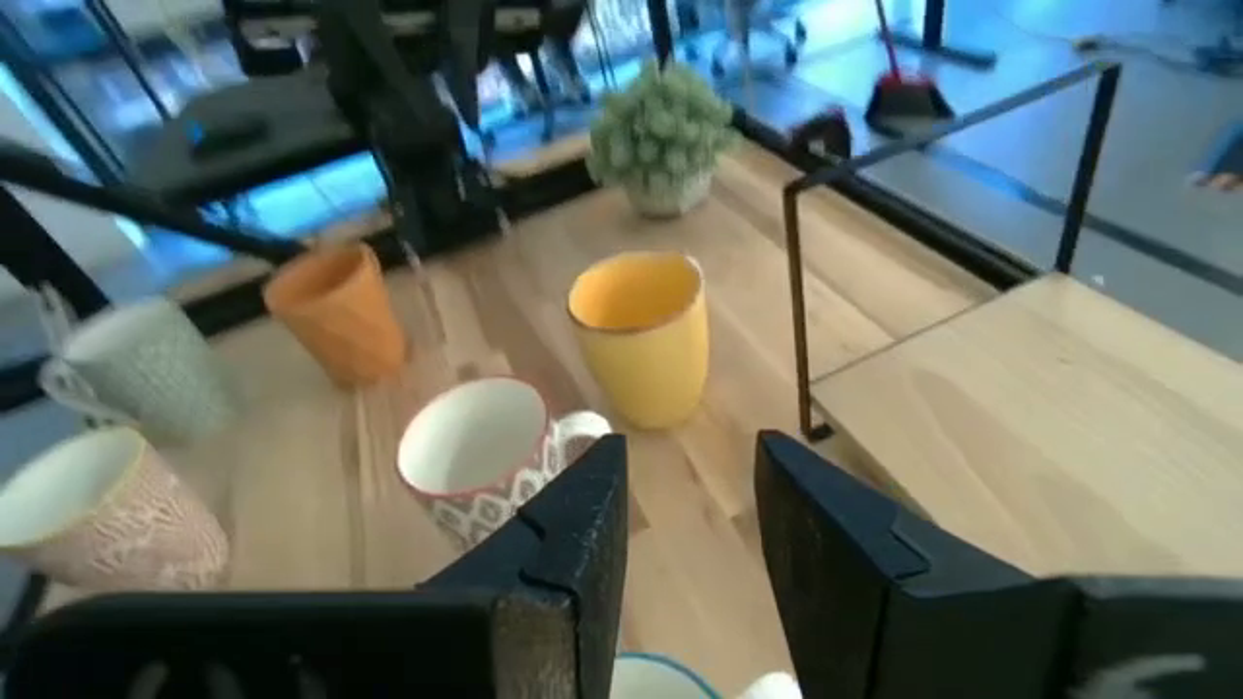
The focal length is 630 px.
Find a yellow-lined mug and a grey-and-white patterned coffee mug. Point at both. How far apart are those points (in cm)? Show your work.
Yellow-lined mug: at (636, 294), depth ≈ 43.5 cm
Grey-and-white patterned coffee mug: at (131, 371), depth ≈ 48.2 cm
Difference in the image plane ≈ 39.5 cm
Depth difference = 48.2 - 43.5 = 4.7 cm
Total distance = sqrt(difference in the image plane^2 + depth difference^2) = sqrt(39.5^2 + 4.7^2) = 39.8 cm
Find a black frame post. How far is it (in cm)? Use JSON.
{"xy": [836, 173], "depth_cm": 30.4}
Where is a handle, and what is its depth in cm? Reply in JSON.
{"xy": [63, 385], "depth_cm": 49.4}
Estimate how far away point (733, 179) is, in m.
0.70
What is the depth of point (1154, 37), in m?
2.57
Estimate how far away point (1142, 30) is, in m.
2.65
